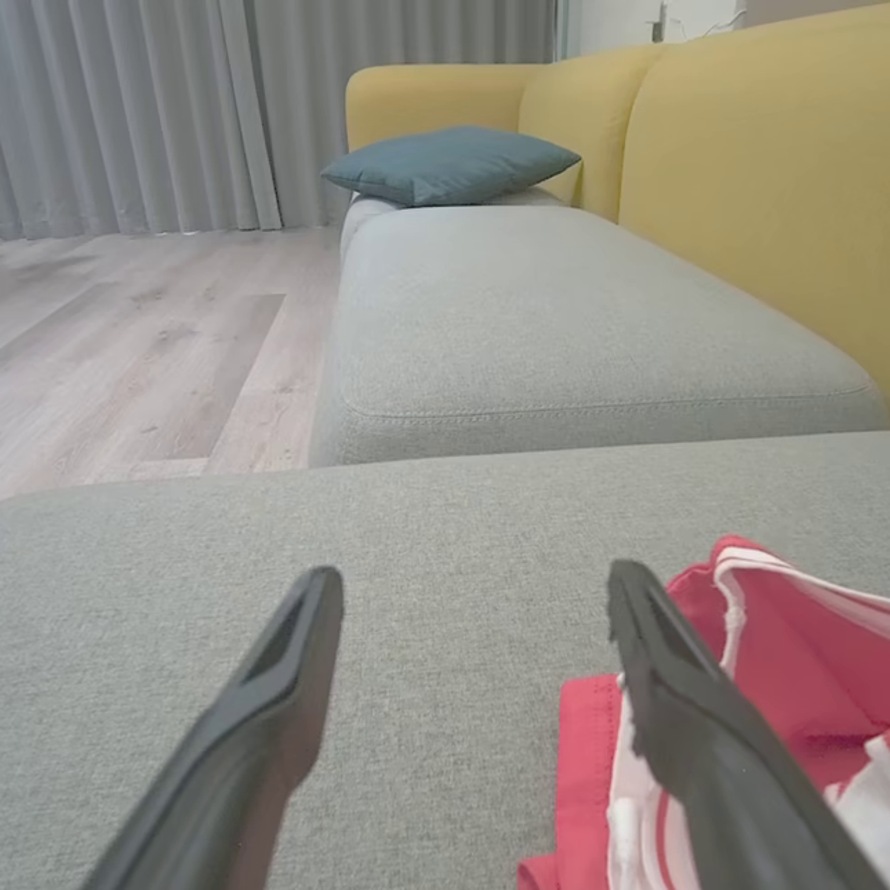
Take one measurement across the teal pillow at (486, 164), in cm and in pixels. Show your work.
Physical size ≈ 64.2 cm
Opposite edges: (324, 171), (577, 161)
Apparent size = sqrt((577 - 324)^2 + (171 - 161)^2) = 253 px
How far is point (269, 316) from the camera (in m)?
2.052
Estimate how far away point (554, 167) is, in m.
1.643
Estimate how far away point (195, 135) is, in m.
3.171
